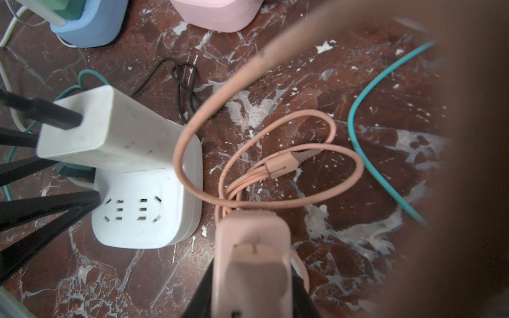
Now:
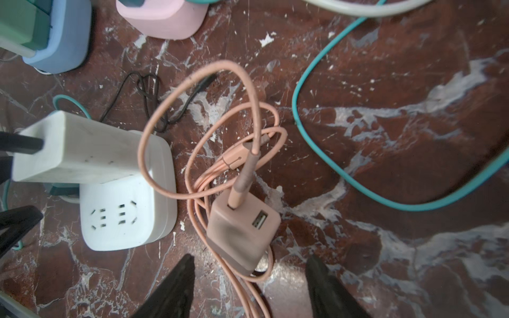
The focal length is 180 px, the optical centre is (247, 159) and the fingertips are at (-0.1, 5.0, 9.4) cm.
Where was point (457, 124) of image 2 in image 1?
out of view
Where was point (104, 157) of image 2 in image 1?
[145, 145]
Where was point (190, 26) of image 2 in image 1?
[241, 20]
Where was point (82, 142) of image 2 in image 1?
[126, 124]
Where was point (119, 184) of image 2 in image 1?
[145, 176]
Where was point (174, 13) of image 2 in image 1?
[230, 3]
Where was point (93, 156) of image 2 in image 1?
[134, 142]
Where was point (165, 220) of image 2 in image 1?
[190, 224]
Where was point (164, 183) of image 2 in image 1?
[194, 182]
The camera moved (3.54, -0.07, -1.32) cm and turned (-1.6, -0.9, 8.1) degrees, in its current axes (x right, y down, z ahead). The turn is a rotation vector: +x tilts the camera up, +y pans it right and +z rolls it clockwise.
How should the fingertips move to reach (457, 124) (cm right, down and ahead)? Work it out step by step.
In image 1: out of view, so can't triangulate
Depth by eye ≈ 10.9 cm
Right of the camera = (x - centre x) * depth / focal length = (457 - 247) * 10.9 / 180 = 12.7 cm
Down from the camera = (y - centre y) * depth / focal length = (124 - 159) * 10.9 / 180 = -2.1 cm
Offset = (right, down, depth) - fingertips = (12.7, -2.1, 10.9) - (-0.1, 5.0, 9.4) = (12.8, -7.1, 1.5) cm
Would the fingertips close on that exact spot? no
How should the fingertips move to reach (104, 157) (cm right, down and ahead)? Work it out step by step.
In image 1: (145, 145)
Lens distortion: small
Without the rotation = (145, 145) rotated by (1.6, 0.9, -8.1) degrees = (147, 154)
Shift in x = 147 - 104 = 43 px
Pixels from centre = 147 - 247 = -100 px
Depth = (focal length * move right - pixels from centre * move ahead) / shift = (180 * 3.54 - (-100) * (-1.32)) / 43 = (637.2 - 132) / 43 = 505.2 / 43 = 11.7 cm
Right of the camera = (x - centre x) * depth / focal length = (104 - 247) * 11.7 / 180 = -9.3 cm
Down from the camera = (y - centre y) * depth / focal length = (157 - 159) * 11.7 / 180 = -0.1 cm
Offset = (right, down, depth) - fingertips = (-9.3, -0.1, 11.7) - (-0.1, 5.0, 9.4) = (-9.2, -5.1, 2.3) cm
Would the fingertips close on that exact spot? no
